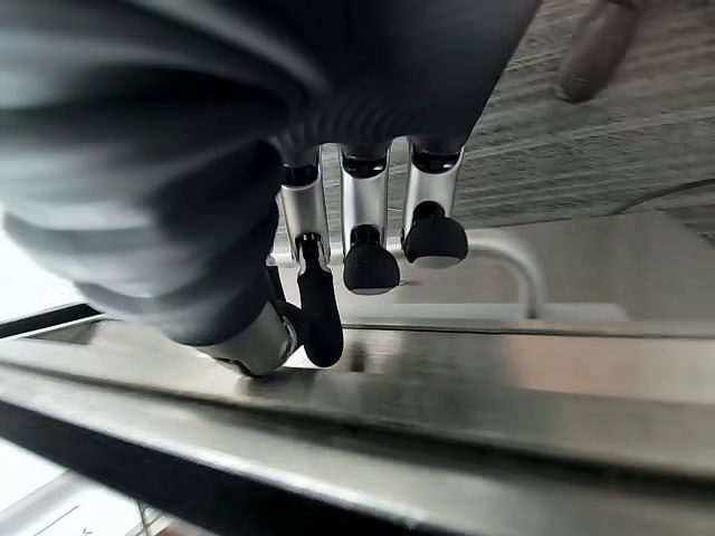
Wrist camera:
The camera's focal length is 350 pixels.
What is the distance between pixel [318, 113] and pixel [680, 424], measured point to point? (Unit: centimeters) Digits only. 9.2
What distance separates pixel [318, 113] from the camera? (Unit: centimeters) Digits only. 7.0
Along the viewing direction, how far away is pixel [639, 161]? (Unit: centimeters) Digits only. 50.7
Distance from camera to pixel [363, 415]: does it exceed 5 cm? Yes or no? Yes
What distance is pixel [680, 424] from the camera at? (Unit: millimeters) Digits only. 67
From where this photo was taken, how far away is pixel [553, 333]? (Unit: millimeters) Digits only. 115
